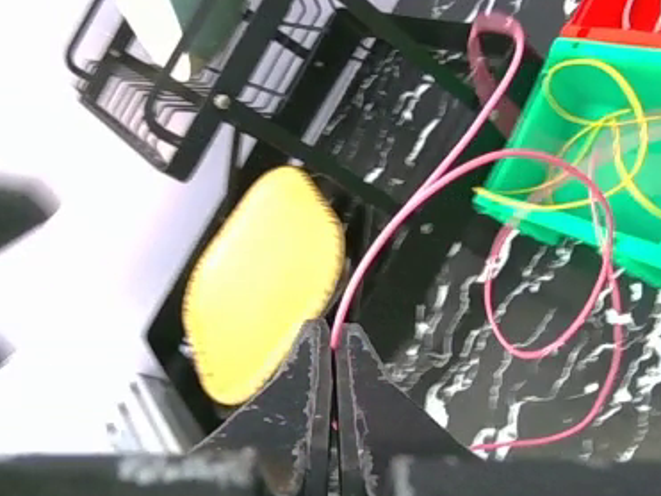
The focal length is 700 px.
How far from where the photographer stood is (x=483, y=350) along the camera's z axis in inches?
20.04

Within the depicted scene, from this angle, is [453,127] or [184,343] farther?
[184,343]

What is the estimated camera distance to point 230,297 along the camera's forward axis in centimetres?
66.9

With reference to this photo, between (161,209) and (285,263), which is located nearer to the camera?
(285,263)

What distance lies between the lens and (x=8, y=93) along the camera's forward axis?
2.088ft

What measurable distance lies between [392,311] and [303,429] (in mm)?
440

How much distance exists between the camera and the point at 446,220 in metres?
0.519

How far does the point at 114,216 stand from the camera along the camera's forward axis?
0.737 metres

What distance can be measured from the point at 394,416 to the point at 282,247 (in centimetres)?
54.6

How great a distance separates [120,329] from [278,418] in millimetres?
750

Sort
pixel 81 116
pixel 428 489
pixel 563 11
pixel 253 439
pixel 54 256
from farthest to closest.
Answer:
pixel 54 256, pixel 81 116, pixel 563 11, pixel 253 439, pixel 428 489

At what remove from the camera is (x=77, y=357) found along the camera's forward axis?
0.788m

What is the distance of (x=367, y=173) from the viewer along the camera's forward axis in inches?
26.22

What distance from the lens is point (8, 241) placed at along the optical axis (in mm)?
228

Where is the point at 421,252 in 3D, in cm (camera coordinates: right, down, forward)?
(6.7, 0.3, 51.6)

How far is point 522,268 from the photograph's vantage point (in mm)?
509

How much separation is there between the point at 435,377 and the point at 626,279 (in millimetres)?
159

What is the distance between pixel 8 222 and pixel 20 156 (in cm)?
48.7

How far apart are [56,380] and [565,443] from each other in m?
0.575

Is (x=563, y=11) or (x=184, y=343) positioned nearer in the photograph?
(x=563, y=11)

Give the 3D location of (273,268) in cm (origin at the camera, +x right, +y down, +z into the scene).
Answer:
(-5.1, 1.8, 63.3)

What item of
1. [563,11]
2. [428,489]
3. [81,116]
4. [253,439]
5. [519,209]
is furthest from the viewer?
[81,116]

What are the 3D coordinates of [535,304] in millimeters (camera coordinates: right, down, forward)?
(145, 40, 491)
